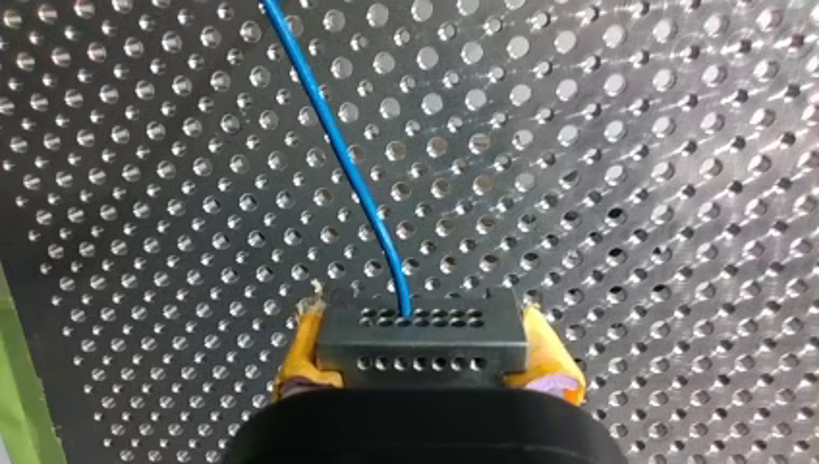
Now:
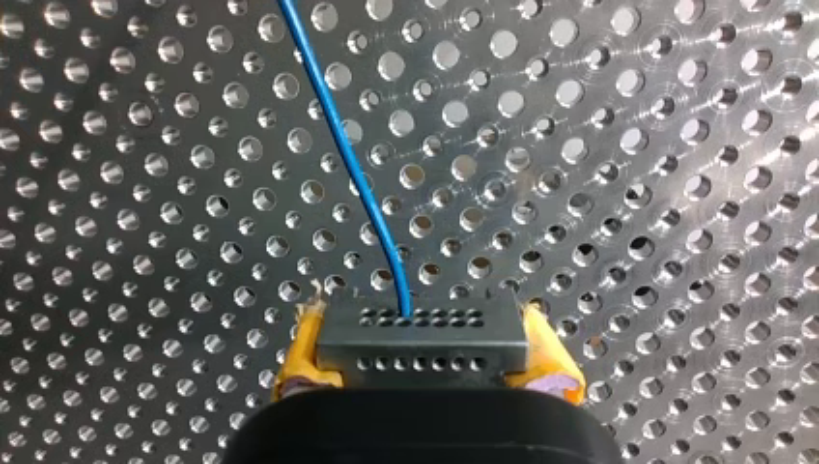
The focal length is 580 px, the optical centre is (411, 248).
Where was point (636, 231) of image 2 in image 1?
[613, 243]
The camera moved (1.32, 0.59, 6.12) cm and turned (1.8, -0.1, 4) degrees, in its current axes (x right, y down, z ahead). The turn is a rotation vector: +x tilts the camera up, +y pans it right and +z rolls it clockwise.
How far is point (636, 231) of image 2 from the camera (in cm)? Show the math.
In image 1: (613, 243)
Lens distortion: small
With the camera's turn undone = (613, 243) rotated by (-1.8, 0.1, -4) degrees = (614, 247)
Shift in x = 614 - 636 = -22 px
Pixels from centre = 614 - 411 = 203 px
Depth = (focal length * move right - pixels from centre * move ahead) / shift = (580 * 1.32 - 203 * 6.12) / (-22) = (765.6 - 1242.36) / (-22) = -476.76 / (-22) = 21.7 cm
